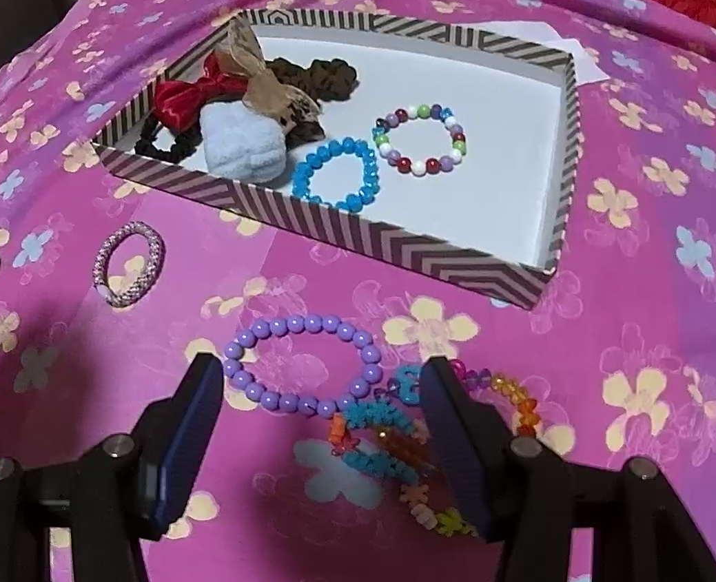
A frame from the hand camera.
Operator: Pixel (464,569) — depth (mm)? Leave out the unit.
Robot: 151
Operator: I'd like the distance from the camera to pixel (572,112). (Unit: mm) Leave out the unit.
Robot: 245
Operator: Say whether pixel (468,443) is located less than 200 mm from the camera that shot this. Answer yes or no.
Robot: Yes
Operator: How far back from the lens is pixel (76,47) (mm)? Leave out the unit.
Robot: 476
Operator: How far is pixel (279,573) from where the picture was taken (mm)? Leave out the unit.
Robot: 156
